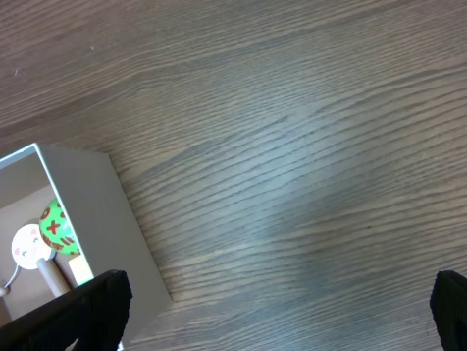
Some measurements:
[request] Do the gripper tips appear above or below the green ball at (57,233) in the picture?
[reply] below
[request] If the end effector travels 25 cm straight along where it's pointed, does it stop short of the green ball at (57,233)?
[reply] no
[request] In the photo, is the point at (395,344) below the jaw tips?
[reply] yes
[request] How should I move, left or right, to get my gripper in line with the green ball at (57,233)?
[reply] left
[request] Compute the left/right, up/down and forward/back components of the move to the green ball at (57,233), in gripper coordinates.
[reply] left 20.8 cm, then down 10.5 cm, then forward 17.4 cm
